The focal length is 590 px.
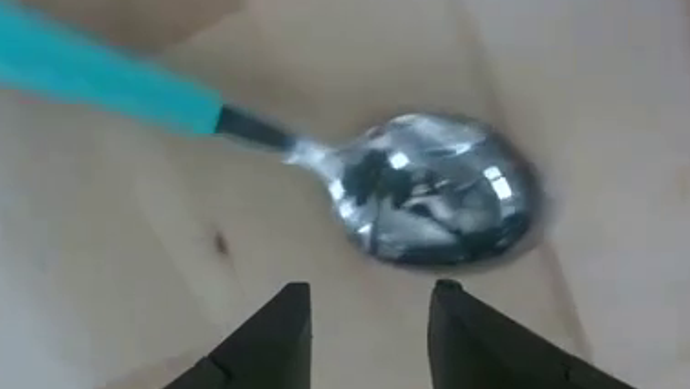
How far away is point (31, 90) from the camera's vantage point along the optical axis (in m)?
0.137

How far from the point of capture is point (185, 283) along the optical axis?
15.5 centimetres

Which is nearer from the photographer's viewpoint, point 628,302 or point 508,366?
point 508,366

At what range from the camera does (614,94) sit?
0.142 m

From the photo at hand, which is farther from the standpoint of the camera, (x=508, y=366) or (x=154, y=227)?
(x=154, y=227)

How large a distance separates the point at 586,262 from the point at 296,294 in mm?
90

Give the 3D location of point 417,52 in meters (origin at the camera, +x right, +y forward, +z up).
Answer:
(0.016, 0.138, 0.033)

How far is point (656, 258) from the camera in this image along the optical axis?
0.156m

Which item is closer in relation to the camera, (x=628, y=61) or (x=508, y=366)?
(x=508, y=366)

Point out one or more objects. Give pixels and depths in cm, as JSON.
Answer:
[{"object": "teal-handled spoon", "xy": [437, 212], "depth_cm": 14.6}]

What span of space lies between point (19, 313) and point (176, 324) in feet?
0.143

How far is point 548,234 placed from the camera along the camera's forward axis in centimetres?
15.3

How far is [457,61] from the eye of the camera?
0.139 metres

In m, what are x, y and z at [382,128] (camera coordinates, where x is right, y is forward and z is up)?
(0.009, 0.142, 0.016)

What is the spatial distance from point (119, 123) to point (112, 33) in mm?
21

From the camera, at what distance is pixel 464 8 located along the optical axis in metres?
0.135

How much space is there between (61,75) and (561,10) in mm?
110

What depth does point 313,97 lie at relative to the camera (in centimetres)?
14.0
